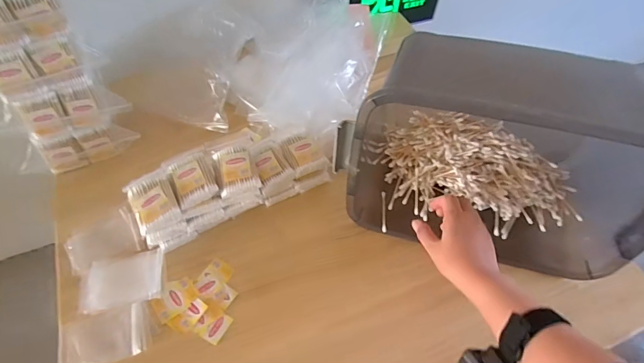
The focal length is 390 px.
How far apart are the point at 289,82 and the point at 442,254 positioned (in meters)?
0.388

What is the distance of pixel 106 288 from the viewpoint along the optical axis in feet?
1.729

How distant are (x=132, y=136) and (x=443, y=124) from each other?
1.663 ft

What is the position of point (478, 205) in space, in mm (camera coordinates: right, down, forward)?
(237, 36, 599)

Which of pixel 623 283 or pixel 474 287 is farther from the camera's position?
pixel 623 283

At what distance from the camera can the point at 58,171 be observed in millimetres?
630

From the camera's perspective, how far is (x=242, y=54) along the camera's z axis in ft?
2.308

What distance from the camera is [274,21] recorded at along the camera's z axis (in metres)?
0.731

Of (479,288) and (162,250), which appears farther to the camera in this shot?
(162,250)

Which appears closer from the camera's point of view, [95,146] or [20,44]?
[20,44]

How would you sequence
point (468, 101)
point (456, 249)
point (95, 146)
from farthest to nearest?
1. point (95, 146)
2. point (456, 249)
3. point (468, 101)

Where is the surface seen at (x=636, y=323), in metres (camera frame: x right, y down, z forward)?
(0.402, 0.181, 0.510)

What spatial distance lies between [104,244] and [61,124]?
197mm

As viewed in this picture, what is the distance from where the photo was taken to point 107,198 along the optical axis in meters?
0.690

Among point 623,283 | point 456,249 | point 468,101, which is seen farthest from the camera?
point 623,283

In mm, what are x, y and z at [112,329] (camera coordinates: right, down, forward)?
(-269, 190, 500)

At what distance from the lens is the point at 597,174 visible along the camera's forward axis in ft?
2.444

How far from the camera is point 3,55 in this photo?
19.30 inches

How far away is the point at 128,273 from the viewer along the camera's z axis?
536mm

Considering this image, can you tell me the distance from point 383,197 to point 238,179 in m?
0.227

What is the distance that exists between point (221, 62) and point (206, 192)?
26.9 centimetres

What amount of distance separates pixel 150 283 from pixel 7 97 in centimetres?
32.3

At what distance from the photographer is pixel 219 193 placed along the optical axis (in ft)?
1.780
